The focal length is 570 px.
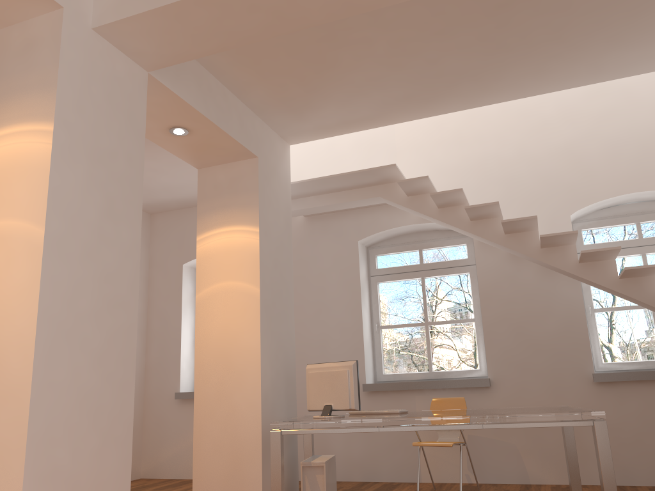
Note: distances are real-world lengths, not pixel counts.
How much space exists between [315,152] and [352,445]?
11.4 ft

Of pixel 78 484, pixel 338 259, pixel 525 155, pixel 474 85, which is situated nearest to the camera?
pixel 78 484

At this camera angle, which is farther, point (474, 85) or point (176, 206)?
point (176, 206)

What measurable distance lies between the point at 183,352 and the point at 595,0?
580 cm

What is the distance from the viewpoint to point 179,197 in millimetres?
7184

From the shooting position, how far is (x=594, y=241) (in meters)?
7.65

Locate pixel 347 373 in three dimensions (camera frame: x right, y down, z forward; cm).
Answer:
(15, 98, 435)

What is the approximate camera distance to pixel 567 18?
13.0 ft

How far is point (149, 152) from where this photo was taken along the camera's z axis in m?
5.82

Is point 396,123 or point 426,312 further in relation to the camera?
point 426,312

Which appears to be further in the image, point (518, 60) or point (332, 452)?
point (332, 452)

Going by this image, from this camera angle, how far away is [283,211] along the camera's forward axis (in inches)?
214

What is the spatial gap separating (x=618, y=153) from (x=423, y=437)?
3545mm

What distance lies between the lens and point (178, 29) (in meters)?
3.26

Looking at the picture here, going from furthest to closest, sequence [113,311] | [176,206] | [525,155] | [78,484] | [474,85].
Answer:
1. [176,206]
2. [525,155]
3. [474,85]
4. [113,311]
5. [78,484]

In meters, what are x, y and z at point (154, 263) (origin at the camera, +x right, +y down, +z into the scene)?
(-2.31, 0.24, 7.59)

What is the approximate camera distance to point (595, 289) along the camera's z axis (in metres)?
7.52

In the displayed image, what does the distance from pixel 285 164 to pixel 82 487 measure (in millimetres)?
3577

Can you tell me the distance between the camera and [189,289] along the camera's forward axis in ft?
24.5

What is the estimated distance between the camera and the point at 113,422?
2.99 m

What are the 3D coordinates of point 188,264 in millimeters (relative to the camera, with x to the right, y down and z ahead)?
(-1837, 258, 7489)

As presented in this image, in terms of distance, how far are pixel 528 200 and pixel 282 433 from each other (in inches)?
144

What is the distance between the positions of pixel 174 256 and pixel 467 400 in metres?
4.10
